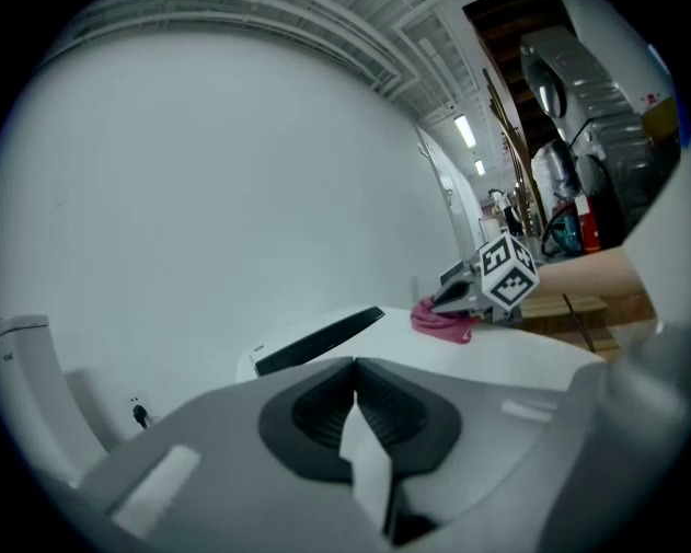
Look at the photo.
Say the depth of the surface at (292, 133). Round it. Its depth is about 23 inches.
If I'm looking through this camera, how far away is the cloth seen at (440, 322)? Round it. It's about 11 inches away.
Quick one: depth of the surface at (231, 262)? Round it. The surface at (231, 262) sits about 16 inches away.
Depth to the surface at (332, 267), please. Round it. Estimated at 24 inches.
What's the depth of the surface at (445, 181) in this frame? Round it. The surface at (445, 181) sits about 73 inches away.
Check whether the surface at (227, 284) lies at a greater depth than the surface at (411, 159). nope
